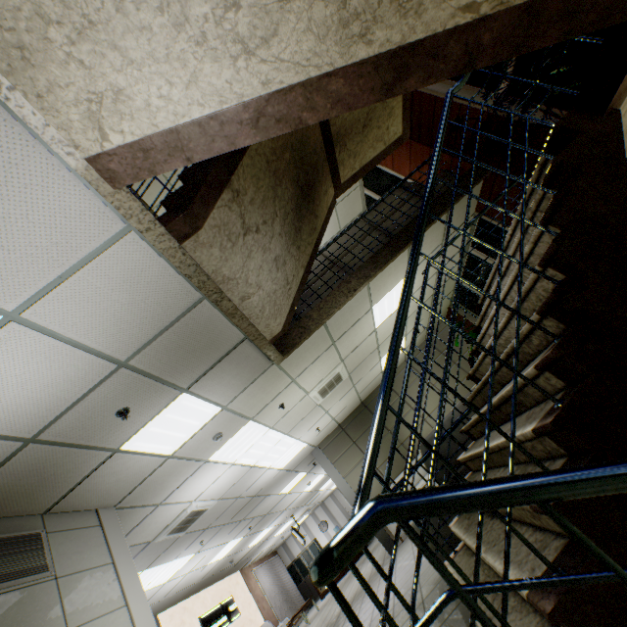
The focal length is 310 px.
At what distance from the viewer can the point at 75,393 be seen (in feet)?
9.27

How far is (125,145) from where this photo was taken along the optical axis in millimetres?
1760

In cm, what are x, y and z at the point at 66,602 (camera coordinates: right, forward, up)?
(-244, 309, -285)

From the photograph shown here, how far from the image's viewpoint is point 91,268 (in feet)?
7.43

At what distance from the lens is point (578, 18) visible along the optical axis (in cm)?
154

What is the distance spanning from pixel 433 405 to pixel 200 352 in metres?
8.12

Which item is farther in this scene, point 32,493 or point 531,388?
point 32,493

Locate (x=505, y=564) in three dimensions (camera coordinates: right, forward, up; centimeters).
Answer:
(77, 127, -102)

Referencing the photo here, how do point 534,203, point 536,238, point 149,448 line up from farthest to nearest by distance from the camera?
point 149,448, point 534,203, point 536,238

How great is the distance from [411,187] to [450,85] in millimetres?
1654

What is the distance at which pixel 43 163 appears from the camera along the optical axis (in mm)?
1758

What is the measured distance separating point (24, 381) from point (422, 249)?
5771 mm

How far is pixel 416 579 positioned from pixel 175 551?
8.14 m

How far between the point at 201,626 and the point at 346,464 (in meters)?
7.89

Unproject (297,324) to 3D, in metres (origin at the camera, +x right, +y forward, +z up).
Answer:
(-0.25, 4.93, -0.18)

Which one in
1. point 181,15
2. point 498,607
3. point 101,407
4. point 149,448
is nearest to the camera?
point 181,15

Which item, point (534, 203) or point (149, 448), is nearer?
point (534, 203)

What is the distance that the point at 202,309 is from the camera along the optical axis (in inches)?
126

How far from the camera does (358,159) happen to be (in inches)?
231

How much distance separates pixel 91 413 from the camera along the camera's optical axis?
3.09 metres

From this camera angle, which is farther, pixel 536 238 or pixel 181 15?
pixel 536 238

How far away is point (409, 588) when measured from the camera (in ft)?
14.5

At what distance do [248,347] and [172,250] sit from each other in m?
1.91
